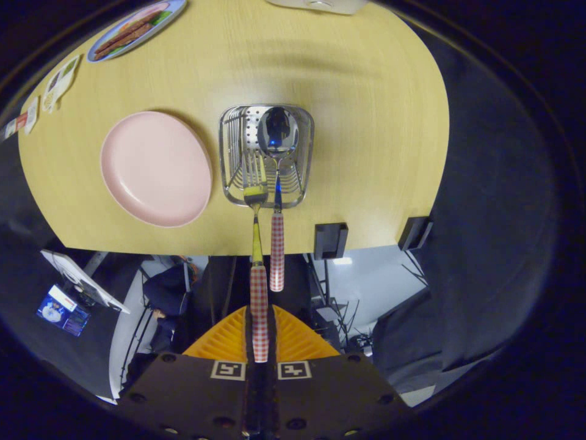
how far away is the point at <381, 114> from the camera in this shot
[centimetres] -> 20.3 centimetres
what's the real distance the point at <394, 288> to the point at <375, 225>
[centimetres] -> 158.2 centimetres
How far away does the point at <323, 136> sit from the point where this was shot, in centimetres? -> 22.9 centimetres
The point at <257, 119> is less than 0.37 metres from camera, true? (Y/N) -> Y
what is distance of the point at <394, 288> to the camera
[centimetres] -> 151.3 centimetres
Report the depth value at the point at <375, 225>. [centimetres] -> 32.8 centimetres
